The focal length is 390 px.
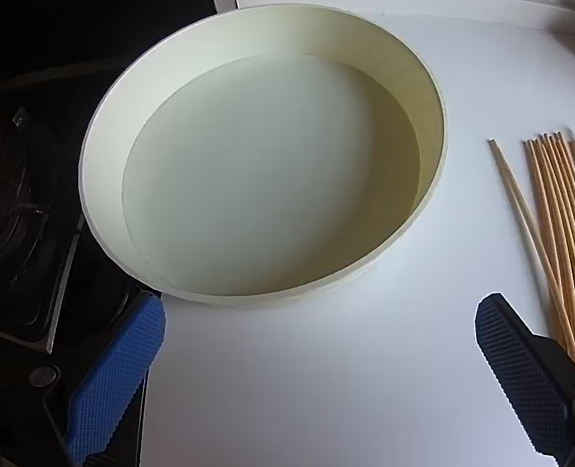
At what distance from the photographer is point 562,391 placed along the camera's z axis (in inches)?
2.39

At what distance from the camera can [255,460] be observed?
24.0 centimetres

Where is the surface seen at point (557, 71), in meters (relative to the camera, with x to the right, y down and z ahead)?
(0.324, -0.187, 0.354)

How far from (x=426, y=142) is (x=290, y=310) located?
0.167 meters

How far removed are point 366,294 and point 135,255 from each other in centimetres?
17.4

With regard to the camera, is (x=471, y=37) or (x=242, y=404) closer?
(x=242, y=404)

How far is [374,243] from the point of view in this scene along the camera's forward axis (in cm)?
26.9

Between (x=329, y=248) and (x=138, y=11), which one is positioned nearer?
(x=329, y=248)

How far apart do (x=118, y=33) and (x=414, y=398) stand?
1.579 ft

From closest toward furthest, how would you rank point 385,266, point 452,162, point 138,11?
point 385,266 < point 452,162 < point 138,11

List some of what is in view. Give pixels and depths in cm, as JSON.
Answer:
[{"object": "round cream basin", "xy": [423, 118], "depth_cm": 29.0}]

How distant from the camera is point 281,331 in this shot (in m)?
0.279

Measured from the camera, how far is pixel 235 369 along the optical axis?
271 mm

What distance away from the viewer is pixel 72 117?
0.406 m

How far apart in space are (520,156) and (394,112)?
0.132m

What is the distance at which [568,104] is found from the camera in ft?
1.089

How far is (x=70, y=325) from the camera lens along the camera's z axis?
298 mm

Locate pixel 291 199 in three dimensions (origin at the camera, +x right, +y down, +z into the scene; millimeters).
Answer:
(3, -26, 292)
